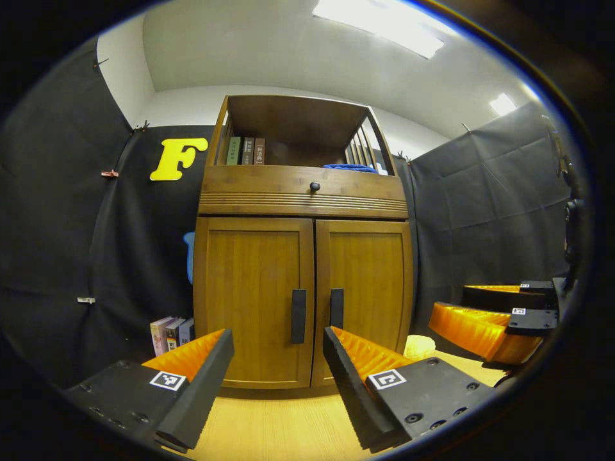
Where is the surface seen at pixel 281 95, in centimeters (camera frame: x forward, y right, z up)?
(65.1, -7.7, 61.7)

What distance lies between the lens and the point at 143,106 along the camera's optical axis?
1.217 meters

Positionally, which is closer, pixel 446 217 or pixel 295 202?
pixel 295 202

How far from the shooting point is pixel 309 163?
3.176 feet

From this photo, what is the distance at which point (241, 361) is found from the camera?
0.388 m

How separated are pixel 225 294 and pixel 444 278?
1.203 m

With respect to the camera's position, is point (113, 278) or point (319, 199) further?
point (113, 278)

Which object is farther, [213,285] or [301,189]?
[301,189]

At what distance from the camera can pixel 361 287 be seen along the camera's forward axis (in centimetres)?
49.0

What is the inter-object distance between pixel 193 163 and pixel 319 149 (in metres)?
0.673

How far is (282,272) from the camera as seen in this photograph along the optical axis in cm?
45.8

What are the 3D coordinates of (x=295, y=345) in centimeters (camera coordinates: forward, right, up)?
(42.6, -1.8, -31.6)

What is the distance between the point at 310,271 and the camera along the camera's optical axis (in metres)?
0.471

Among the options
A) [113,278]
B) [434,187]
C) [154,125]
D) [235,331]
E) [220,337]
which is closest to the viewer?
[220,337]

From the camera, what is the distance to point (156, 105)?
1.270m

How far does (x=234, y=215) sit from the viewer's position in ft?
1.525

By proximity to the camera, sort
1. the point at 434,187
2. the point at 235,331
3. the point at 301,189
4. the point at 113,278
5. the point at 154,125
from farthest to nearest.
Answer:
the point at 434,187, the point at 154,125, the point at 113,278, the point at 301,189, the point at 235,331

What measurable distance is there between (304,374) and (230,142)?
97.3cm

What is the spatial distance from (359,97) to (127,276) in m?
2.801

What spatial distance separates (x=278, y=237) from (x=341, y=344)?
14.57 inches

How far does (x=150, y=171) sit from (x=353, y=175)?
38.76 inches

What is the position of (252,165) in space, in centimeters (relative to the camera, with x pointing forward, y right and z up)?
(50.4, -14.2, 19.7)

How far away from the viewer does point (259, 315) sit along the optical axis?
425 millimetres
